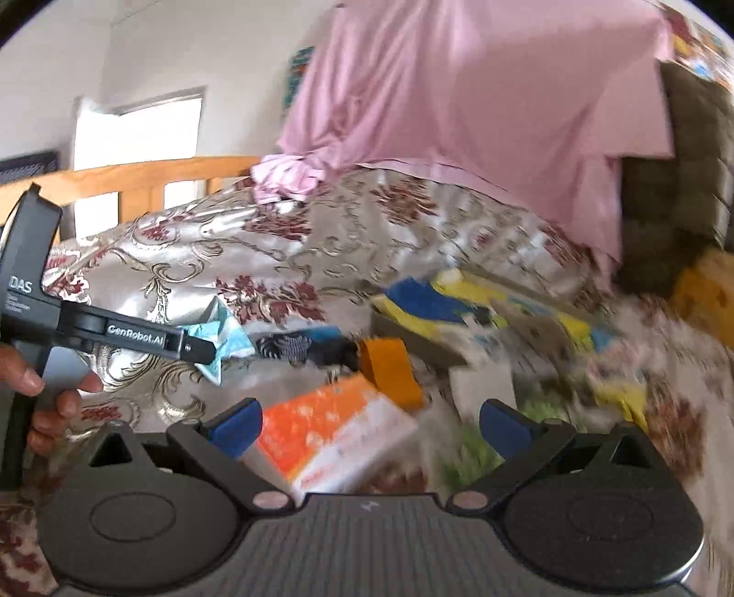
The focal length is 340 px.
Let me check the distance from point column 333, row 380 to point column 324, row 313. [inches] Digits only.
5.7
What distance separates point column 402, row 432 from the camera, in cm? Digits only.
26.2
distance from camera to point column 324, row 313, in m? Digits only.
0.452
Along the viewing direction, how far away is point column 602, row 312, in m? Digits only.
0.574
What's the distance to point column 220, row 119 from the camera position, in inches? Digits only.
48.6
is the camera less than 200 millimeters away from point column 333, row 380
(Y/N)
N
